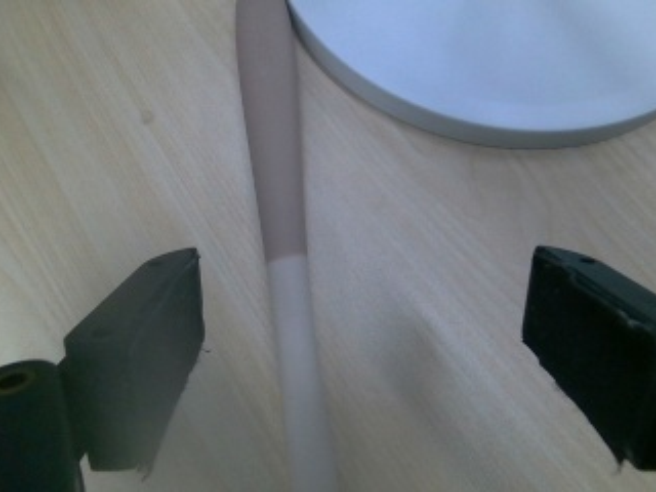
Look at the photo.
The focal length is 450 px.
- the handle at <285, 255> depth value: 16.2 centimeters
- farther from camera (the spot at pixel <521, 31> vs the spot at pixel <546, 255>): the spot at pixel <521, 31>
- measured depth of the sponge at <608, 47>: not in this picture
